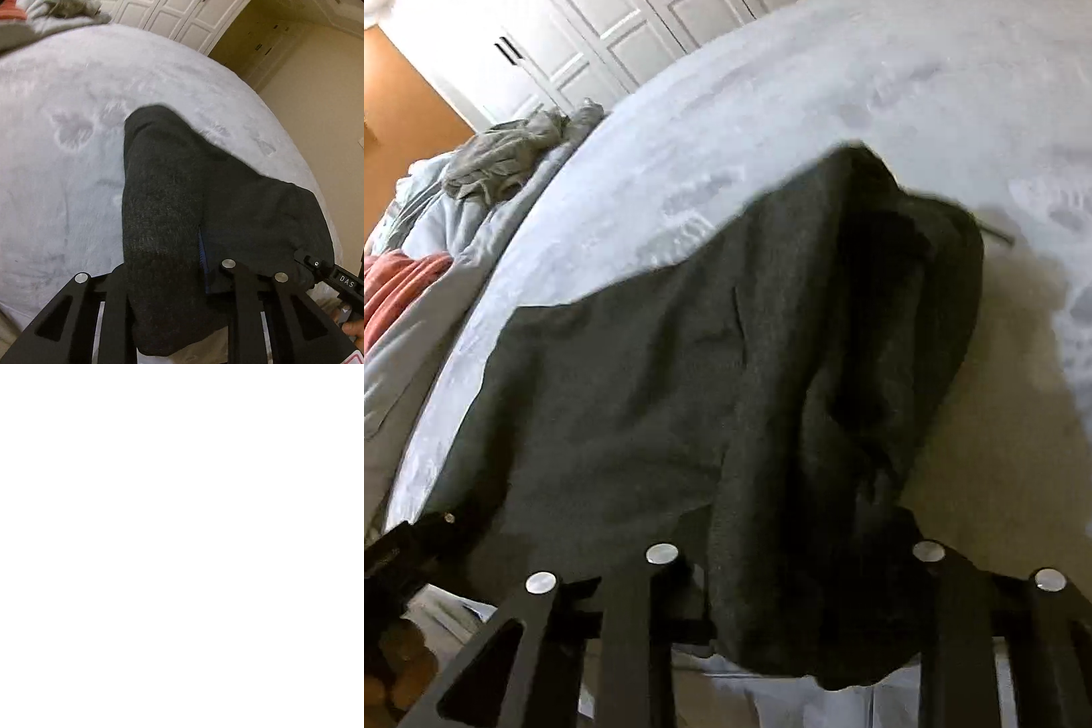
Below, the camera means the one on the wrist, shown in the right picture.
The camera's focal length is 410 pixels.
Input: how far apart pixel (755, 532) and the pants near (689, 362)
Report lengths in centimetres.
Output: Around 12 centimetres.
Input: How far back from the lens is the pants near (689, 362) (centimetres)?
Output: Around 19 centimetres.
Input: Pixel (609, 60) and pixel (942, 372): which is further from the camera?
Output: Pixel (609, 60).
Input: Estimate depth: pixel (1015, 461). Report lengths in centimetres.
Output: Around 10 centimetres.
